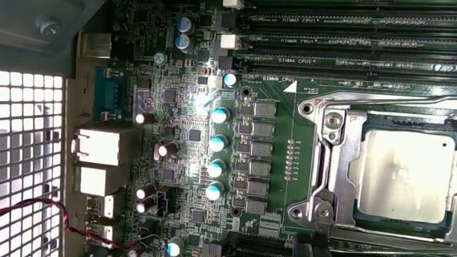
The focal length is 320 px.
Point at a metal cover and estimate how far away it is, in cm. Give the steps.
Position in the image: (406, 175)
Opposite edges: (401, 219), (409, 132)
Span in the image = √((409 - 401)² + (219 - 132)²) = 87 px
Actual span ≈ 4.2 cm
Depth = focal length × actual span / span in the image = 320 × 4.2 / 87 = 15.4 cm
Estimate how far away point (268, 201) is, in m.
0.17
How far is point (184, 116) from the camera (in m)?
0.18
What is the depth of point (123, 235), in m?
0.19
